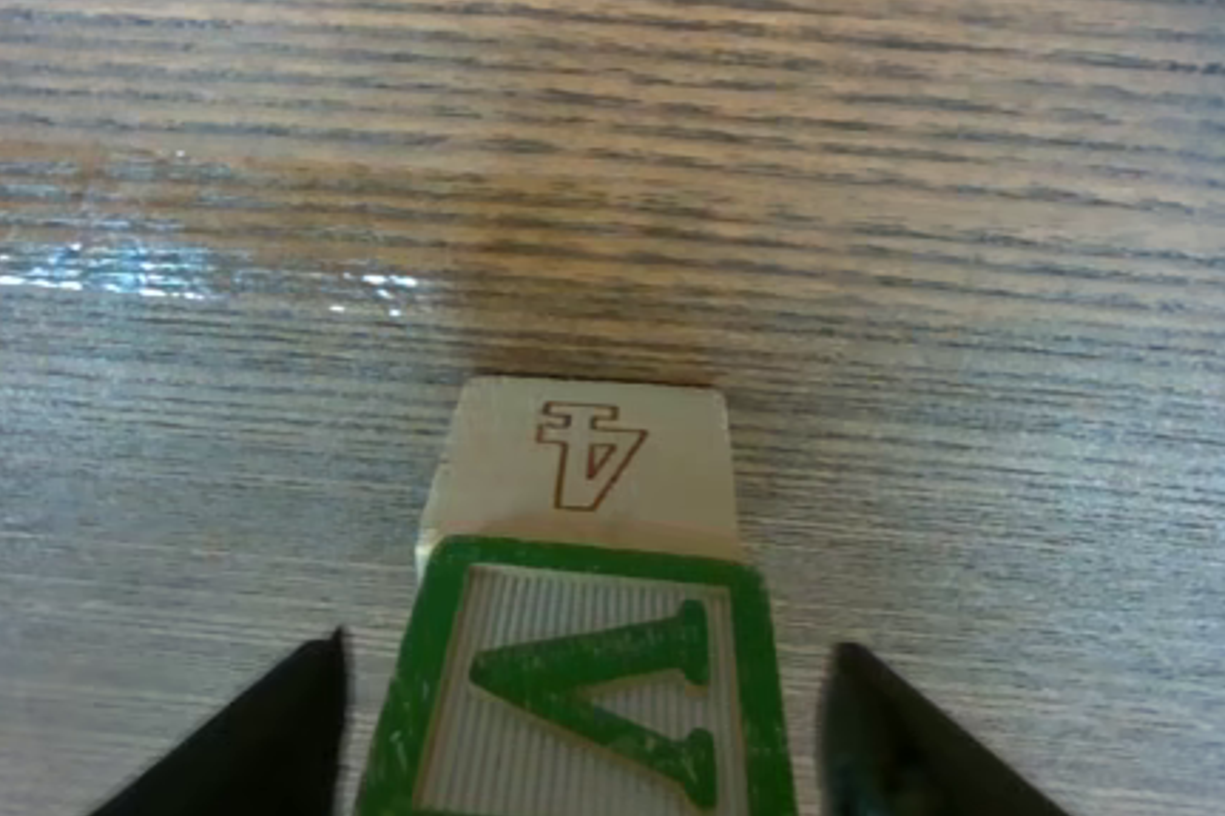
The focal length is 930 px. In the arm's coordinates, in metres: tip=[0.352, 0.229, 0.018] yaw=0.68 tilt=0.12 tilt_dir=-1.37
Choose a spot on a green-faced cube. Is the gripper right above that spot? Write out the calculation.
Green-faced cube: pixel (578, 743)
Going straight down, the gripper lands at: (598, 501)
Offset right in the picture ≈ 0.001 m
Offset up in the picture ≈ 0.020 m, after correcting for the viewing angle (in raw pixels, the point is below the landing spot)
Picture right, in the arm's axes = (cos(yaw), sin(yaw)) = (cos(0.68), sin(0.68)) = (0.778, 0.629)
Picture up, in the arm's axes = (-sin(yaw), cos(yaw)) = (-0.629, 0.778)
Move = offset right × picture right + offset up × picture up = 0.001 × (0.778, 0.629) + 0.020 × (-0.629, 0.778) = (-0.012, 0.016) m
Target = tip + move = (0.352, 0.229) + (-0.012, 0.016) = (0.340, 0.245) m
Distance to move = √((-0.012)² + 0.016²) = 0.02000 m
Lined up (within 0.02 m)? 0.02000 ≥ 0.02, so no
